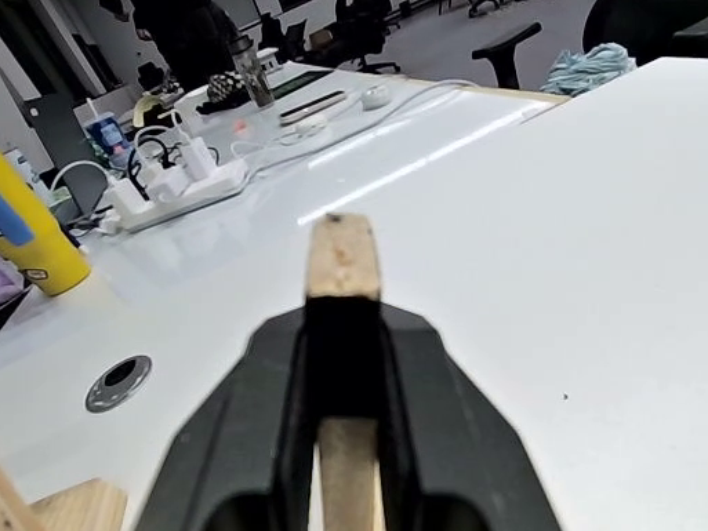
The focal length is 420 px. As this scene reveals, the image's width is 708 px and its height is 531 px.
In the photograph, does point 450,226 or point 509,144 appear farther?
point 509,144

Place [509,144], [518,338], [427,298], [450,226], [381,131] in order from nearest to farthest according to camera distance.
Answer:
[518,338] → [427,298] → [450,226] → [509,144] → [381,131]

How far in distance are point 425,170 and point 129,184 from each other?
0.513 meters

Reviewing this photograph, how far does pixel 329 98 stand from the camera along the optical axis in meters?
1.023

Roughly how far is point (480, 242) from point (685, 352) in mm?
152

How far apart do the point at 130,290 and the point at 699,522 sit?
0.531m

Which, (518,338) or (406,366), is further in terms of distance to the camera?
(518,338)

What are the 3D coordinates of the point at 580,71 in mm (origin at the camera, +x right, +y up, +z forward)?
(610, 523, 1228)

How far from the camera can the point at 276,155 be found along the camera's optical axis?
77.9 cm

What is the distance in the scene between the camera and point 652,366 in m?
0.198

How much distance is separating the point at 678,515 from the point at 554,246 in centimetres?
18.1

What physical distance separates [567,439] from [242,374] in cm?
16.8

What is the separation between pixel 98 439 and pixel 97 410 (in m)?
0.035

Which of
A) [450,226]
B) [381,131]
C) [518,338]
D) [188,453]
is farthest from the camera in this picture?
[381,131]

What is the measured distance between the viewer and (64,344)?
43.3 centimetres

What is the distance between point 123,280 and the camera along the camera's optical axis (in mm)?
531

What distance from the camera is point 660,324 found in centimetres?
21.6

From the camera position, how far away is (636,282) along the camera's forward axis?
0.245m

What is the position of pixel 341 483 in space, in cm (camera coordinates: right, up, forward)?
(-0.3, -4.7, 8.7)

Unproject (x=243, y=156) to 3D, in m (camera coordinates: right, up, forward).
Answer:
(-0.225, 0.220, 0.861)

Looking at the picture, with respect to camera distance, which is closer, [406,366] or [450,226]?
[406,366]

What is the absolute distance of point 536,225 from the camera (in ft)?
1.057

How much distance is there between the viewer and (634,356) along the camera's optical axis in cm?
20.5
